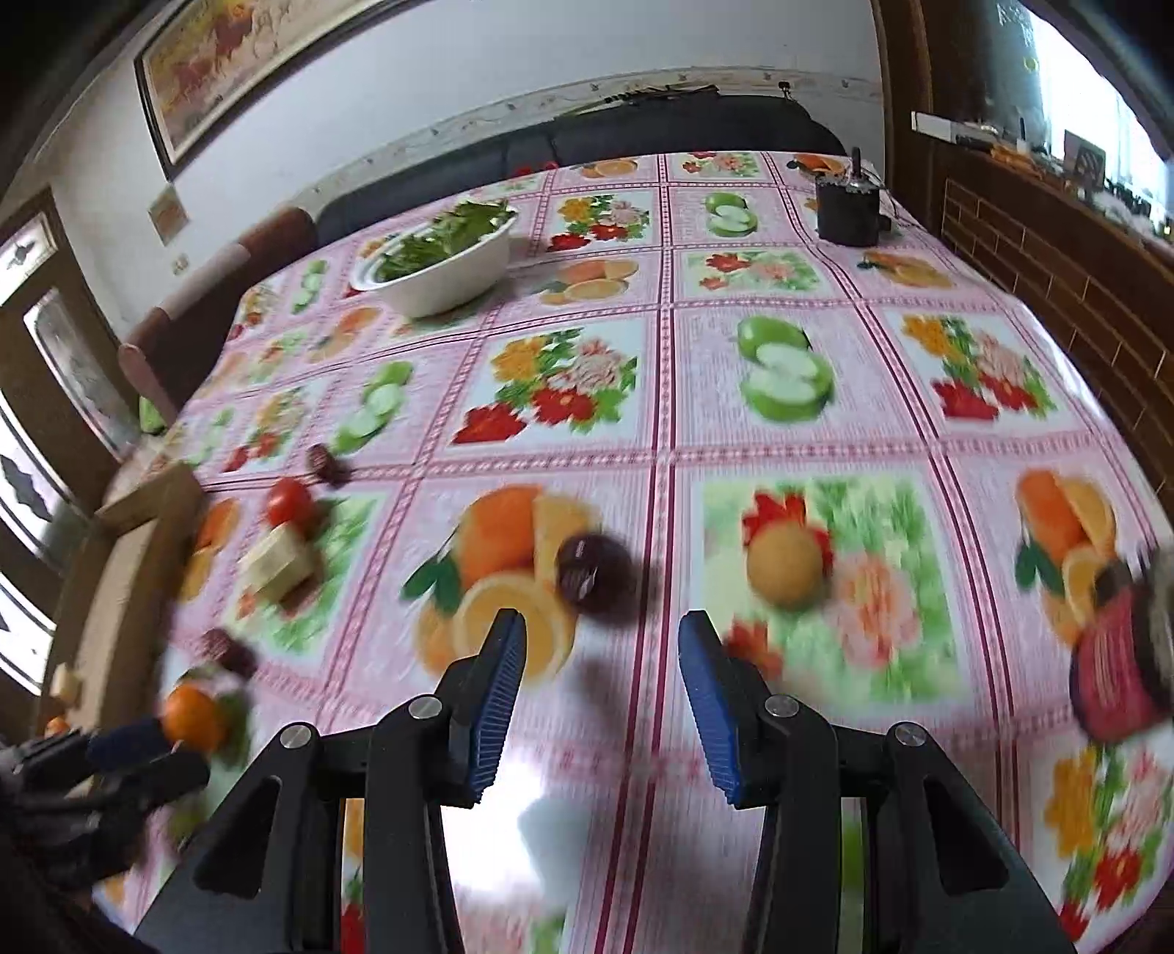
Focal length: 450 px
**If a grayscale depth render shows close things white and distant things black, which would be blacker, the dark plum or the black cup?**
the black cup

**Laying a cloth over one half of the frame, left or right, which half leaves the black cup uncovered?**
left

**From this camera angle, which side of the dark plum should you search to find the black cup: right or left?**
right

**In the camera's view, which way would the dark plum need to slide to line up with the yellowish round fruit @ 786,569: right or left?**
right

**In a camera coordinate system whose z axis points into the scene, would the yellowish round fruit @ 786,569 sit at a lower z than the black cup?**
yes

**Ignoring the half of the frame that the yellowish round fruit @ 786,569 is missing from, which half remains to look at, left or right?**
right

